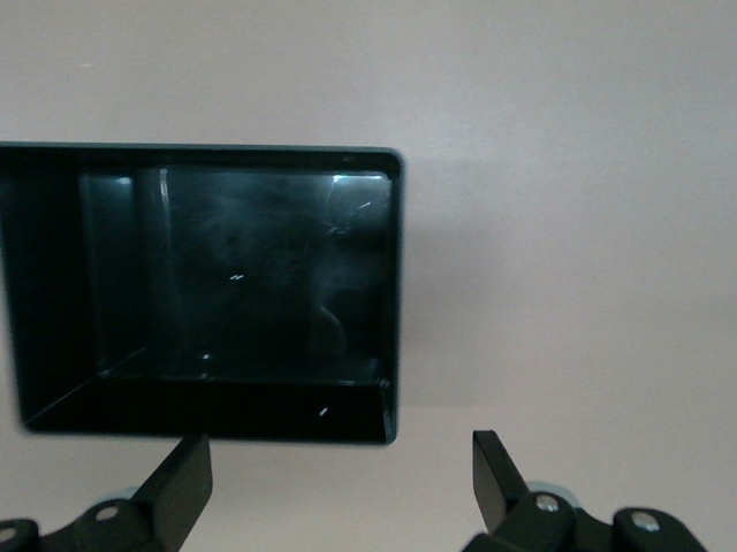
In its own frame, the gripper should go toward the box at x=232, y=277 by 0.126 m to the left and 0.027 m up.
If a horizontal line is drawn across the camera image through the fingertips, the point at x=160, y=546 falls below it.
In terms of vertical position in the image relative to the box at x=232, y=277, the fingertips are further down.
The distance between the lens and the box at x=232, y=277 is 0.447 m.
